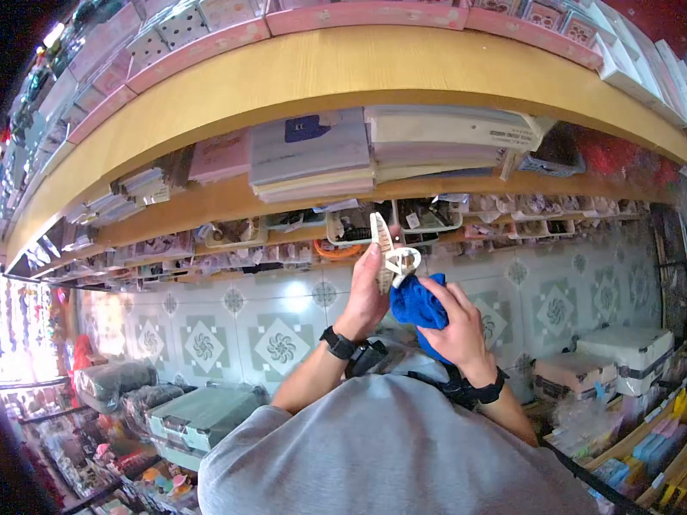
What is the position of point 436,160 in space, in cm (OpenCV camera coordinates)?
(15.6, -16.9, 41.4)

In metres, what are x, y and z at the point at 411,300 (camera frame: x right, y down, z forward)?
(0.093, 0.060, 0.355)

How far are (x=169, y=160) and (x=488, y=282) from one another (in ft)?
5.150

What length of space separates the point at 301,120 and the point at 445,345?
1.394 ft

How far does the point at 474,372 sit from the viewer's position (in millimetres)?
326

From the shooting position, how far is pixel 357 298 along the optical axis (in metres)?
0.376

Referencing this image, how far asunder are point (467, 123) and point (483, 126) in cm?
2.3

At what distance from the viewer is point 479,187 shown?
18.02 inches

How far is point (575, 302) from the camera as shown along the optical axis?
3.836 feet

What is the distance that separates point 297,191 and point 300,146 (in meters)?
0.084

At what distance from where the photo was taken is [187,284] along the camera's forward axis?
4.718 ft

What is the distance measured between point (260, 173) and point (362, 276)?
9.87 inches

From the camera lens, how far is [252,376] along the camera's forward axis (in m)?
1.399

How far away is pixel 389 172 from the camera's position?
43.4 centimetres

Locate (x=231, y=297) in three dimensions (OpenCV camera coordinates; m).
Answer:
(-0.676, 0.231, 1.469)

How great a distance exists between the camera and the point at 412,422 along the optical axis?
0.267 m

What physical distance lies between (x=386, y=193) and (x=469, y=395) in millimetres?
381

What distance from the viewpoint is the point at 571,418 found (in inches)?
26.12
